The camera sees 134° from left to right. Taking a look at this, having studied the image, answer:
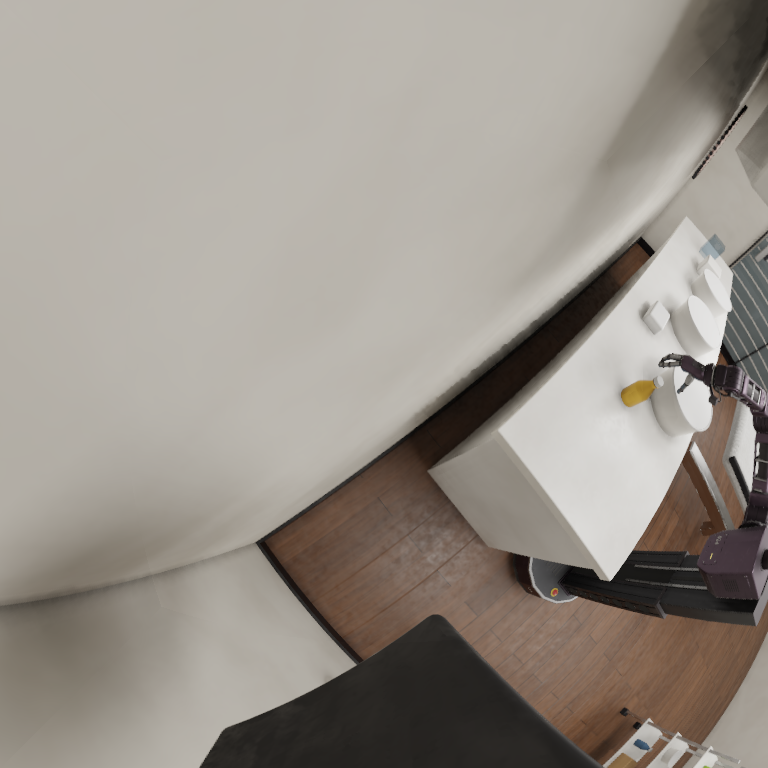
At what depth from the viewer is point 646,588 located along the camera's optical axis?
817 mm

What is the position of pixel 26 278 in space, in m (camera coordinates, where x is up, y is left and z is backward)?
(0.037, 0.126, -0.062)

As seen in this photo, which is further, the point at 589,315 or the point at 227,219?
the point at 589,315

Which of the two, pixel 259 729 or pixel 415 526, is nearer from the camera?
pixel 259 729

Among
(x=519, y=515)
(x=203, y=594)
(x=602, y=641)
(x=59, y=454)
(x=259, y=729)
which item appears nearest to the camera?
(x=59, y=454)

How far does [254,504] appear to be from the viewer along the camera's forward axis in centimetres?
64.0

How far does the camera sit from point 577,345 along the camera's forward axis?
4.345ft

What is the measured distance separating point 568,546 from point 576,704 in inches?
73.87

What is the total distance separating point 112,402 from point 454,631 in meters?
0.351

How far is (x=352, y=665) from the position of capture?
1194mm

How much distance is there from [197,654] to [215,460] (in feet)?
2.009

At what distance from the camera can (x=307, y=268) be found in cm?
18.0

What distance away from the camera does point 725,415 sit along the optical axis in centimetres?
212.6

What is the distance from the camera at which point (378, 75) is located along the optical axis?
0.093 metres

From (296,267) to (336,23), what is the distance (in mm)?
128

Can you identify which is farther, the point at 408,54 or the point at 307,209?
the point at 307,209

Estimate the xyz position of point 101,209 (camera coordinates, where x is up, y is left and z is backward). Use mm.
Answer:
(59, 95, -71)

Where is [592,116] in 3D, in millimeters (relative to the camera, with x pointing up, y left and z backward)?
(258, -201, -197)

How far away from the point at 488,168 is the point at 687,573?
1.425 meters

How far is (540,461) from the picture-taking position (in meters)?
0.790

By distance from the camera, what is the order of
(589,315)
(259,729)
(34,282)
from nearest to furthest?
(34,282)
(259,729)
(589,315)

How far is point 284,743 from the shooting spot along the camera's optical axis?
0.552 feet
